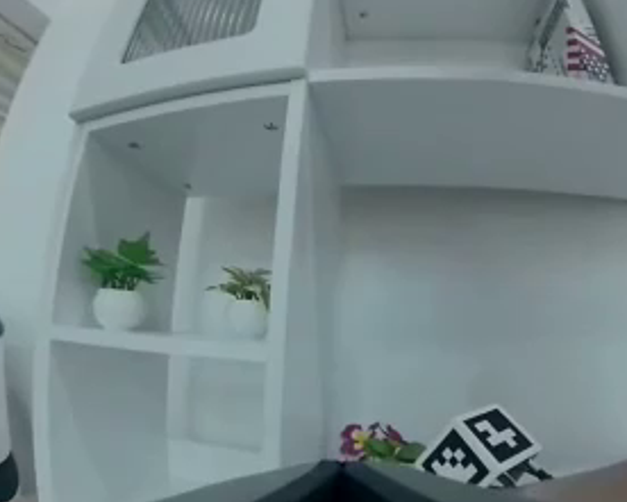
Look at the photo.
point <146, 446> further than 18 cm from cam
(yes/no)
Yes

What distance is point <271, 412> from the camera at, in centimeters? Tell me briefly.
Roughly 24 cm from the viewpoint.

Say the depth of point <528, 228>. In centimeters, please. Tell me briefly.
The depth is 49 cm.

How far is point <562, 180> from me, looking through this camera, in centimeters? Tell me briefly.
Close to 43 cm.

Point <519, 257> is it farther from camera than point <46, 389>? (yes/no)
Yes

